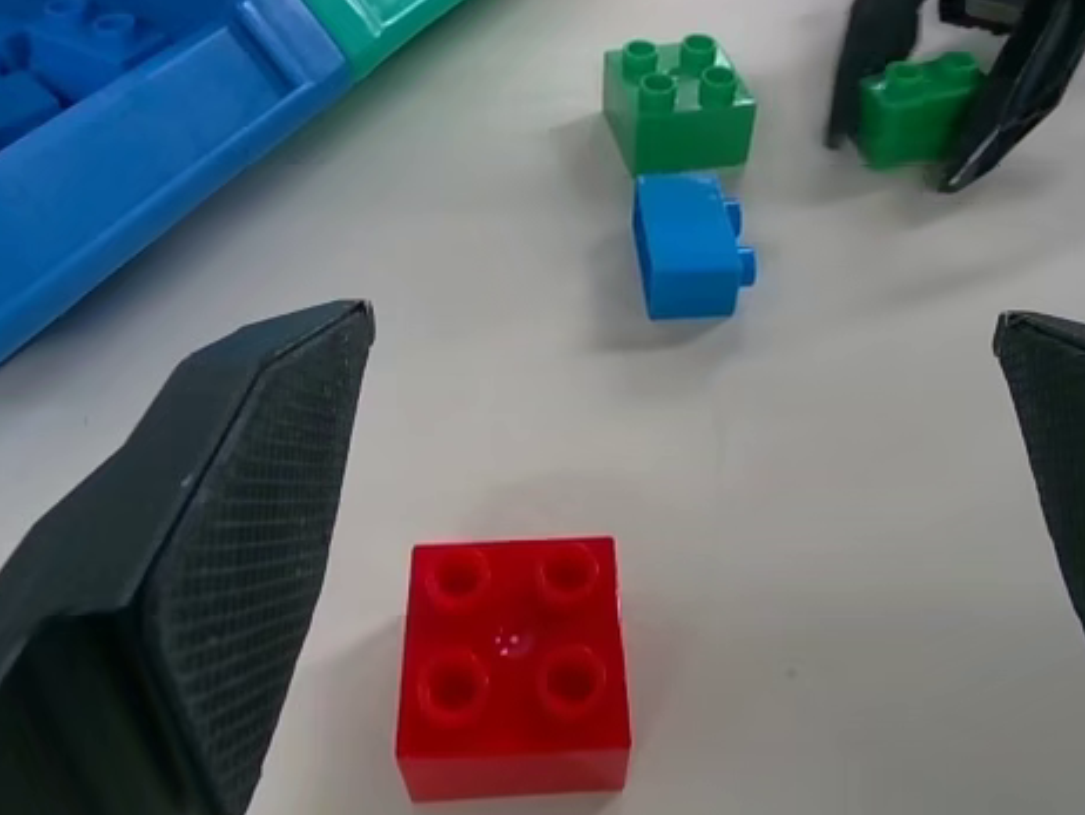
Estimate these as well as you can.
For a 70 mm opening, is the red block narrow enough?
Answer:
Yep
